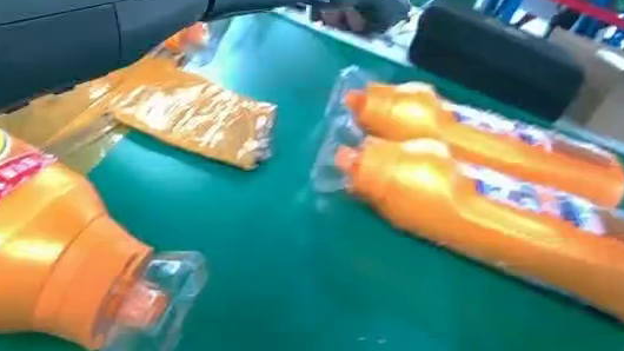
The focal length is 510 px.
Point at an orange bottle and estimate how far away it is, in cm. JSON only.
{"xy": [585, 249], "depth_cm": 33.0}
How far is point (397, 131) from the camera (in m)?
0.452
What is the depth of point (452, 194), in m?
0.342
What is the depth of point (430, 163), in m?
0.354
